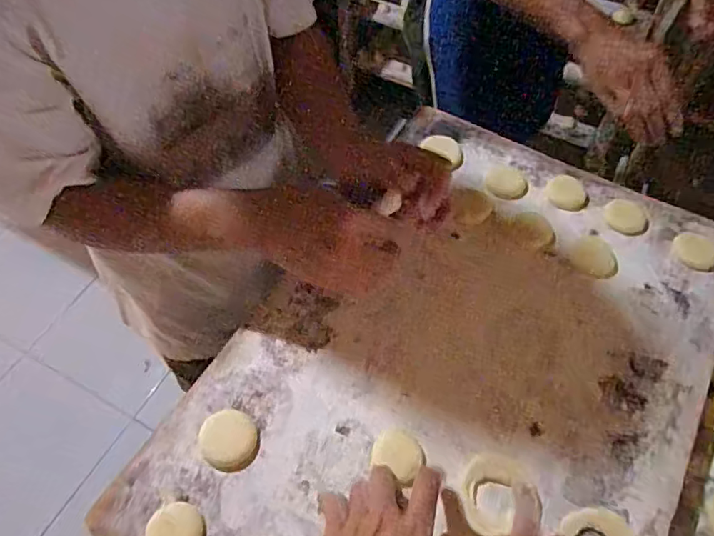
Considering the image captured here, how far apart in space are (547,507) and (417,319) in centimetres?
20.4

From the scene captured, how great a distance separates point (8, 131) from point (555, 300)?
1.786 feet

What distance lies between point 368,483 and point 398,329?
0.542 feet

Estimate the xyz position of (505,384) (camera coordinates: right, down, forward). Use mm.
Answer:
(143, 113, 528)

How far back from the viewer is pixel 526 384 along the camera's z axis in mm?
528

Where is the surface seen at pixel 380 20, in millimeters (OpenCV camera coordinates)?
(74, -790, 1742)

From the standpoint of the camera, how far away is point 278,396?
0.517 meters

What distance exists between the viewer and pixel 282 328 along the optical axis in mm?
554

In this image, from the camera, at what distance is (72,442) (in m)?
1.512

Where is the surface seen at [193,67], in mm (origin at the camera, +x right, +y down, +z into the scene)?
(-161, -196, 535)

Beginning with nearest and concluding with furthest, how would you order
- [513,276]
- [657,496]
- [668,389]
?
[657,496] < [668,389] < [513,276]

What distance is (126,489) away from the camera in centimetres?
46.6

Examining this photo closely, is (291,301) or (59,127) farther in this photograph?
(291,301)

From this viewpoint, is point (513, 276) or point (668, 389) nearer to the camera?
point (668, 389)

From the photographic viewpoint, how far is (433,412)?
20.13 inches

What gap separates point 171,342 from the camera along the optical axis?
0.824 metres

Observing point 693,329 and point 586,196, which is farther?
point 586,196

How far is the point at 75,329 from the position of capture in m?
1.629

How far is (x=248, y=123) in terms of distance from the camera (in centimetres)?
61.8

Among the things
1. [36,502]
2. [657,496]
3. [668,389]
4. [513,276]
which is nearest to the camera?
[657,496]

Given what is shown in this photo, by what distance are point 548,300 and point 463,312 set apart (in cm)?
9.3

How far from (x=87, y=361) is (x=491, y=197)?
1.388 meters

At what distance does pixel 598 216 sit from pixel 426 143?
222 millimetres
